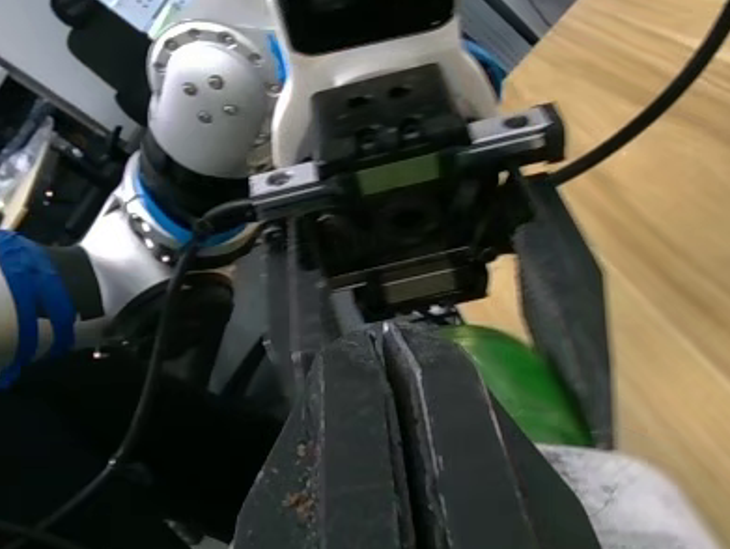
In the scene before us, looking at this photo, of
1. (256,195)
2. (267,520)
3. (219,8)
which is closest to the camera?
(267,520)

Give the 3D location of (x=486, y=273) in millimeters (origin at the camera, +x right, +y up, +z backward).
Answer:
(34, 0, -208)

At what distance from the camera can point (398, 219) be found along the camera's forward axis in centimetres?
19.3

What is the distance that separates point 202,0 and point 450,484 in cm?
26.7

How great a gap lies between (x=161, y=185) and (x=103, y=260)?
0.04m

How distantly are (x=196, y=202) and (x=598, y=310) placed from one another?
20.7 centimetres

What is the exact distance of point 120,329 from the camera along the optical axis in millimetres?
334

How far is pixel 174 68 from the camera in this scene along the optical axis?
11.07 inches

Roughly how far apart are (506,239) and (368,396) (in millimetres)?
129

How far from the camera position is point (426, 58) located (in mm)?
194

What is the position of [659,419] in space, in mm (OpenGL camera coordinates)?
(145, -71, -367)

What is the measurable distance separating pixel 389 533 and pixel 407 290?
0.483 ft

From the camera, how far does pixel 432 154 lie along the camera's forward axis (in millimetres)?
178

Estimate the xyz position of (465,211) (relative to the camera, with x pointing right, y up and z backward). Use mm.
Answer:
(26, 16, -193)

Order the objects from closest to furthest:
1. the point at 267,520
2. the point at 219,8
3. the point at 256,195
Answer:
the point at 267,520
the point at 256,195
the point at 219,8

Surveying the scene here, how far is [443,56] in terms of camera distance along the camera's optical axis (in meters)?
0.19

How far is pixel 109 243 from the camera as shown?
32.7 centimetres

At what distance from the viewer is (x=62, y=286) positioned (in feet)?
1.03

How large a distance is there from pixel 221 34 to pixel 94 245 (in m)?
0.12

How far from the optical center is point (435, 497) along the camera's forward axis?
0.07 meters

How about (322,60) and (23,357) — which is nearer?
(322,60)

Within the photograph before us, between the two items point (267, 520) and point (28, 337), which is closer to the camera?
point (267, 520)
